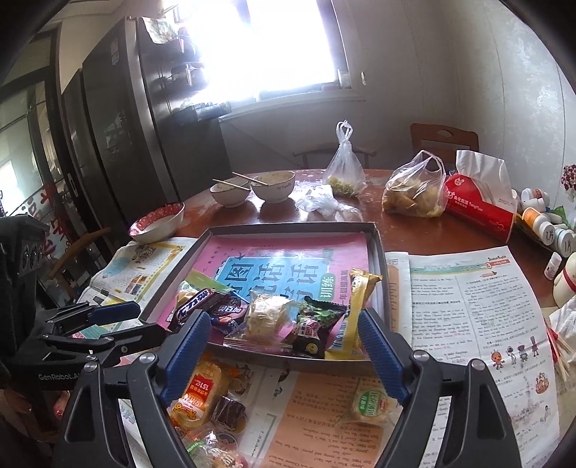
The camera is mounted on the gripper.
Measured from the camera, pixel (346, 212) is 14.7 in away.
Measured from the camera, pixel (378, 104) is 38.3 in away.
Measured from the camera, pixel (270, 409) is 6.9 in away.
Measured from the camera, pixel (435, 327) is 8.1 in away.
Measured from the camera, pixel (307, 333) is 7.9 in away.
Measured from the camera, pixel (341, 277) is 11.3 in away.
